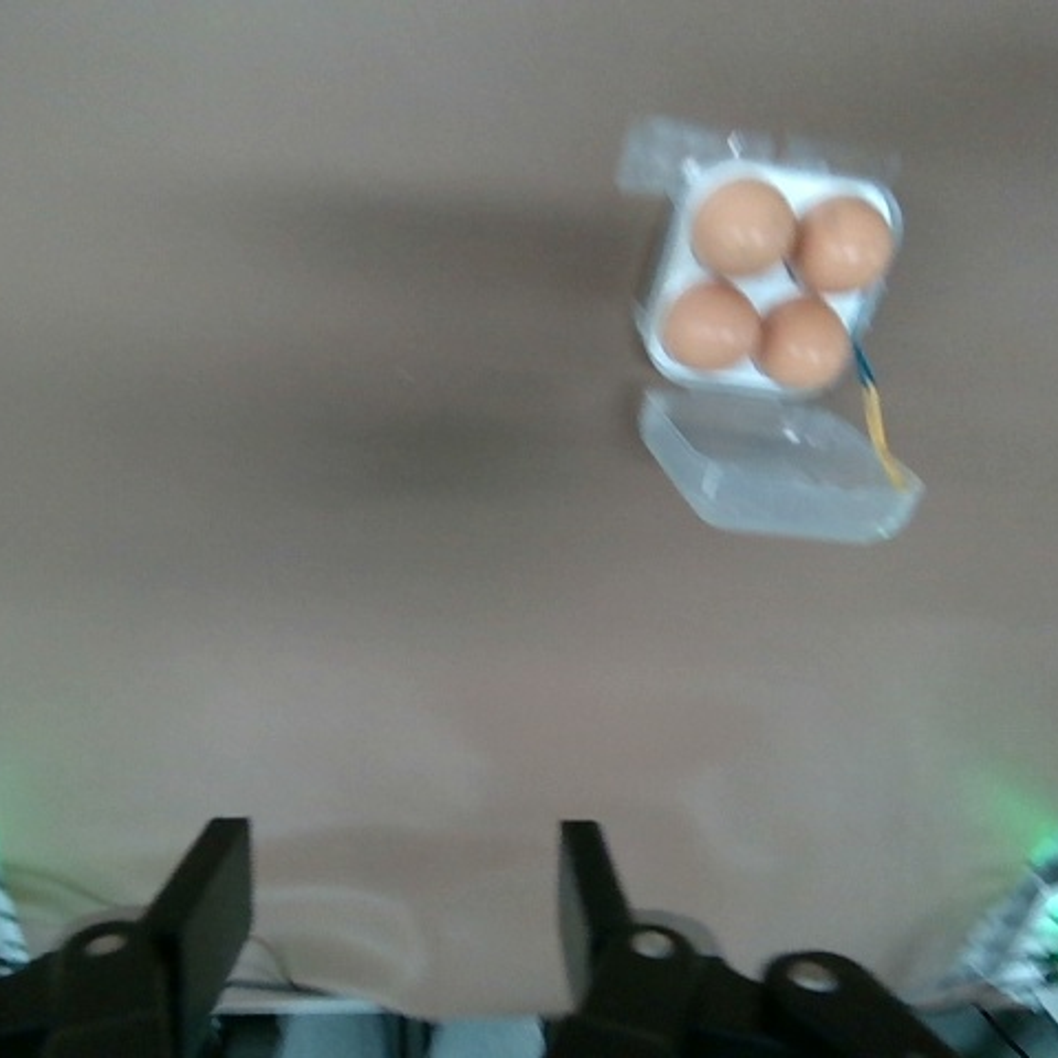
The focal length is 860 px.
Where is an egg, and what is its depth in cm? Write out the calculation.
Position in the image: (743, 225)
Edge pixels: (693, 227), (794, 227)
Apparent span = 794 - 693 = 101 px
True span: about 4.2 cm
Distance = focal length * true span / apparent span = 860 * 4.2 / 101 = 35.8 cm
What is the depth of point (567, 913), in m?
0.144
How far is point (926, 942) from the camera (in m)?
0.818
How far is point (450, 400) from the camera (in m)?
0.440
